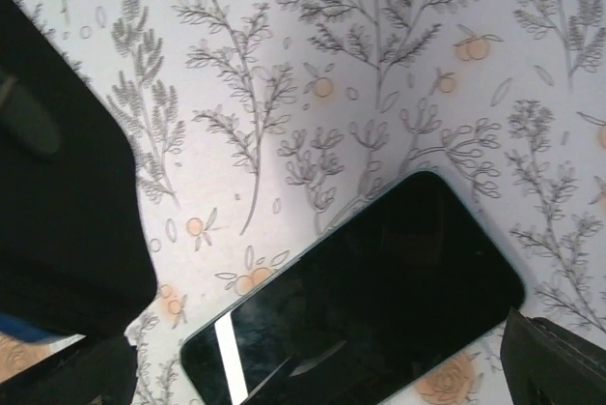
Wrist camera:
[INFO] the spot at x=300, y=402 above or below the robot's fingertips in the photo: below
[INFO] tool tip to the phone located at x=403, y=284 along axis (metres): 0.071
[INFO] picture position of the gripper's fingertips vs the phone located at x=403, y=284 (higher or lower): lower
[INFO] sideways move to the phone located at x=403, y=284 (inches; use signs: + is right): +1.2
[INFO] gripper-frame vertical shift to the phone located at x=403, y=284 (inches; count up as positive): -1.4
